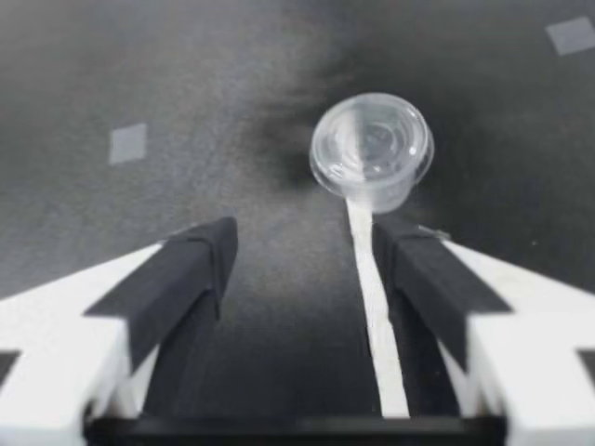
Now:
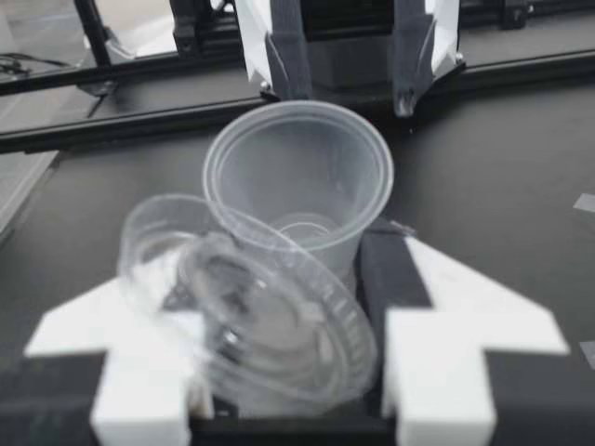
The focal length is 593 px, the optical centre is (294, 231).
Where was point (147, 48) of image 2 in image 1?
out of view
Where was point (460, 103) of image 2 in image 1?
out of view
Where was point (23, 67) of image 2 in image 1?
out of view
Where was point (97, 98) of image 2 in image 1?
out of view
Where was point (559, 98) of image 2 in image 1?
out of view
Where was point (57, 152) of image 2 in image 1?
out of view
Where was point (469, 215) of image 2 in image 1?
out of view
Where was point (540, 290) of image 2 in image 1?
out of view
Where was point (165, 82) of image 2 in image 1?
out of view
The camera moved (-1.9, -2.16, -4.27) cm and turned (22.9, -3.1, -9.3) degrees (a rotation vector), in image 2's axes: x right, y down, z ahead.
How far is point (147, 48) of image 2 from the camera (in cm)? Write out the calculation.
Match in image 1: out of view, so can't triangulate
Depth by eye: about 80.2 cm
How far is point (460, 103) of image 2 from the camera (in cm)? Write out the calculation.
Match in image 1: out of view, so can't triangulate
Depth by eye: about 55.2 cm
